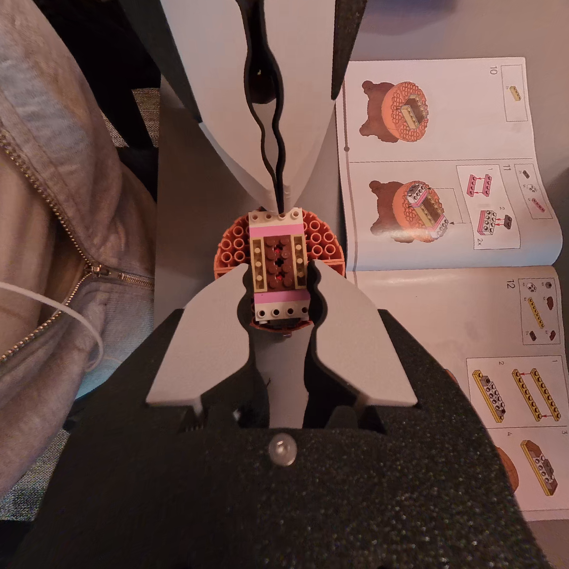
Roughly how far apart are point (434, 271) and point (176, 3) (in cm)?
22.2

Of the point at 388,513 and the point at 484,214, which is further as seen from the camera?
the point at 484,214

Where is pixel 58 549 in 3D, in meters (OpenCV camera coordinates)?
(-0.036, 0.042, 0.038)

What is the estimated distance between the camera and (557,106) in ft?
0.713

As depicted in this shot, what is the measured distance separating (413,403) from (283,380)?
5.66 inches

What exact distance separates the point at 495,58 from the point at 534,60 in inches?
1.44

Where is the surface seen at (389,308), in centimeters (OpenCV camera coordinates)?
(8.8, 2.0, 20.0)

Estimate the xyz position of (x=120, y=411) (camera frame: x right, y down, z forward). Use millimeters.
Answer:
(-41, 32, 60)

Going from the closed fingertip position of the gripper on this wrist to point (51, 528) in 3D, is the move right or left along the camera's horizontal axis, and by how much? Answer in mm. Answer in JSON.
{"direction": "left", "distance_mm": 40}

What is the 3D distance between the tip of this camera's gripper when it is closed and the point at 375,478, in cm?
11.0

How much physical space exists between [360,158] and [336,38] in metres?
0.129

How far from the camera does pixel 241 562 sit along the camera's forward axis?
0.037 m

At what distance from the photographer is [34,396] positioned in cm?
13.8

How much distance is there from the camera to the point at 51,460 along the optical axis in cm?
81.7

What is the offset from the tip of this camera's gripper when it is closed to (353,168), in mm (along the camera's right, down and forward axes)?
(62, -92, 67)

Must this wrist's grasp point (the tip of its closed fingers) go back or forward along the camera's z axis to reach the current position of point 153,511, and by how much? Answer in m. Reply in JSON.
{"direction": "back", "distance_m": 0.102}

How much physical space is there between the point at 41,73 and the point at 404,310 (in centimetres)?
26.0

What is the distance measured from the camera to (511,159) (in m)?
0.212

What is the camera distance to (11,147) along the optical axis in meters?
0.104

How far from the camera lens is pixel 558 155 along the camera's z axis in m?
0.213

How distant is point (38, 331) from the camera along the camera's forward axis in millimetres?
123

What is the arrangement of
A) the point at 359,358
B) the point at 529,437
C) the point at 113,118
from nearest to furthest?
the point at 359,358, the point at 529,437, the point at 113,118

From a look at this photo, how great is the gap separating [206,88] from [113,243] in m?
0.132

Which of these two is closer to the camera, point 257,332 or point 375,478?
point 375,478

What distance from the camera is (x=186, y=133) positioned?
213 mm

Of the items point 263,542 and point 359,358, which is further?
point 359,358

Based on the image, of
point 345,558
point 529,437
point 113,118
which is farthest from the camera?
point 113,118
